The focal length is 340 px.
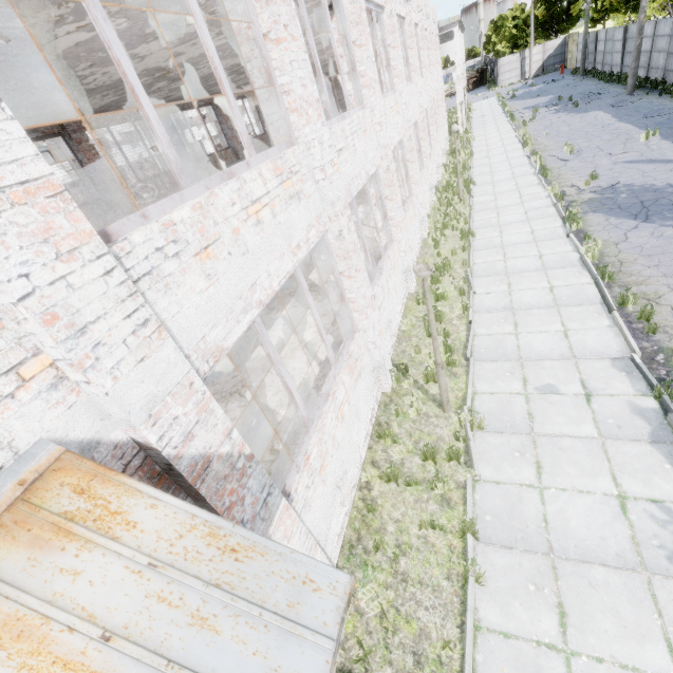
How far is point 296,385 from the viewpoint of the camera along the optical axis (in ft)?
23.8

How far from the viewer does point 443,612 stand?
449 cm

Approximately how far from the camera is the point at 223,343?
3.32m

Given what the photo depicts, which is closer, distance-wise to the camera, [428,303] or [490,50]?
[428,303]

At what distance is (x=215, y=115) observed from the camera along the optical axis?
18.3 m

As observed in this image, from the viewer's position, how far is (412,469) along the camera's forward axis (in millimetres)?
6232

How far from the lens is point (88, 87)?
28.9 ft

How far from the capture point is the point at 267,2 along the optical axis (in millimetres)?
4213

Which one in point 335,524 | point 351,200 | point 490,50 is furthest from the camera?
point 490,50

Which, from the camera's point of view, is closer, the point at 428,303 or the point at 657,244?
the point at 428,303

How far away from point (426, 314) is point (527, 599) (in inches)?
252

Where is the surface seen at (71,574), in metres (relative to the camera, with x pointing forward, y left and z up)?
(1.57, 1.23, -1.10)

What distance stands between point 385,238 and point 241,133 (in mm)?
6953

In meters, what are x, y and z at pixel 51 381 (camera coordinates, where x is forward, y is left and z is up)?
(2.01, 1.69, -0.27)

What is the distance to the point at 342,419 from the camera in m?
5.86

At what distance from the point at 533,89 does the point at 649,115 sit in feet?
94.8

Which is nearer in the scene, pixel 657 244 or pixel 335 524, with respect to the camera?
pixel 335 524

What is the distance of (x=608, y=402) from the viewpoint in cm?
616

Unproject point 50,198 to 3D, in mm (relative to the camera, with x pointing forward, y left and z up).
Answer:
(1877, 1588, 768)

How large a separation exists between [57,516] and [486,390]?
7136mm

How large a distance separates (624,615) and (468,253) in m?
10.6

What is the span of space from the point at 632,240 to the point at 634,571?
9.52 metres

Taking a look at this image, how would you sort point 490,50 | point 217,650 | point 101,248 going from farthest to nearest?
point 490,50 → point 101,248 → point 217,650
